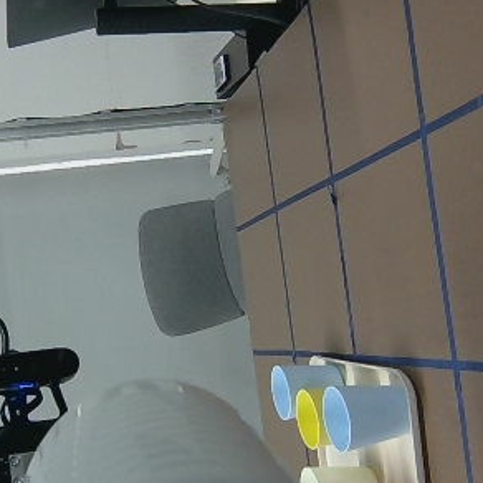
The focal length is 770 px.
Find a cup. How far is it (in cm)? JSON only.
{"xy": [361, 414], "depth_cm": 85.0}
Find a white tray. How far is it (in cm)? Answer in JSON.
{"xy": [397, 459], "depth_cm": 91.7}
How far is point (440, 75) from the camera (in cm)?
73.6
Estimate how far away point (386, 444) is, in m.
0.942
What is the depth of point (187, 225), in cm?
221.0
